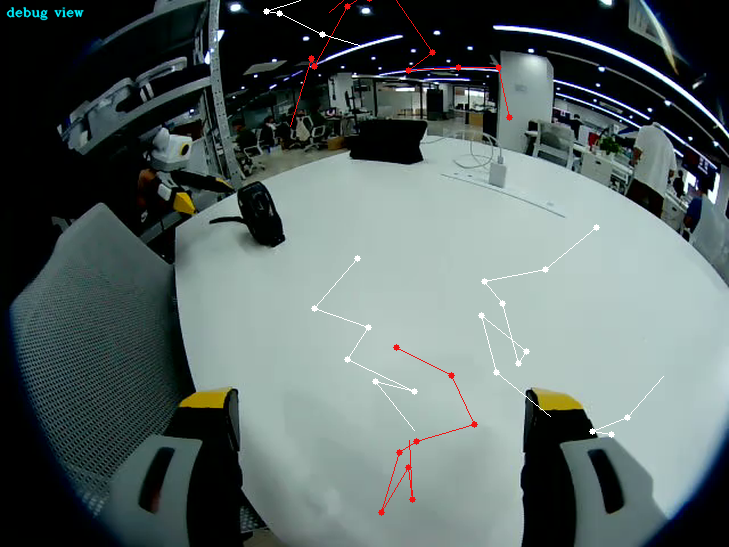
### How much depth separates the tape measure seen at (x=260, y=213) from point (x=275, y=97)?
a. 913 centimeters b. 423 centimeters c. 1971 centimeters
b

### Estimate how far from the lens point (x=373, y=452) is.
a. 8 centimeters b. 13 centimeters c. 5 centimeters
b

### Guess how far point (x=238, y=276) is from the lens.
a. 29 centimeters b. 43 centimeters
a

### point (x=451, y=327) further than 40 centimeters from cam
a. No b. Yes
a

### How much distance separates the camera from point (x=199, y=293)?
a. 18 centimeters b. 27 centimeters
b

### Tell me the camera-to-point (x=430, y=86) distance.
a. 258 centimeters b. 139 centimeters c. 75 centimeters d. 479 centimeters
d

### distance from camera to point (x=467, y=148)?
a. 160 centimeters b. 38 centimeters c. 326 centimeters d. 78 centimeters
d

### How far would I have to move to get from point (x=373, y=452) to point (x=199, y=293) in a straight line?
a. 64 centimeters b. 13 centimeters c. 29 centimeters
c

